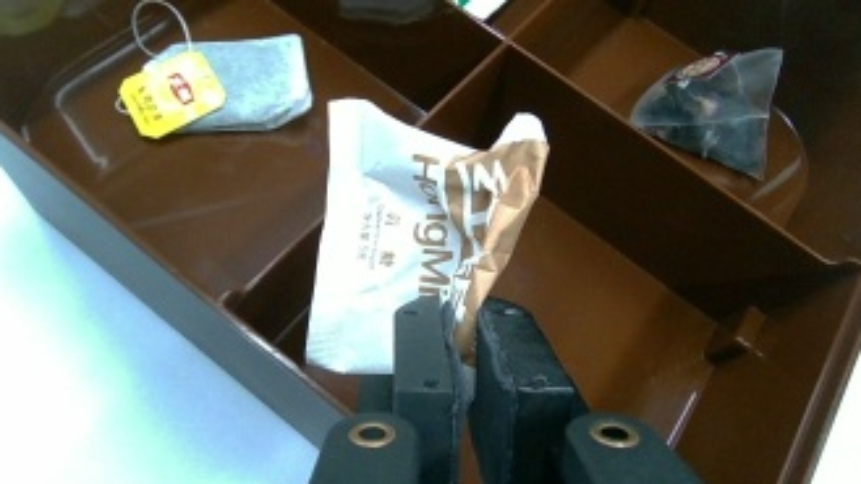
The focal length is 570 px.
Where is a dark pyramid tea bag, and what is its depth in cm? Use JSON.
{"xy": [718, 105], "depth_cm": 22.1}
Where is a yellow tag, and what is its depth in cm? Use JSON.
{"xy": [168, 98], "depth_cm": 19.6}
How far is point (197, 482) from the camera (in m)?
0.161
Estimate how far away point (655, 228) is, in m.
0.192
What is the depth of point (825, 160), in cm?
23.2
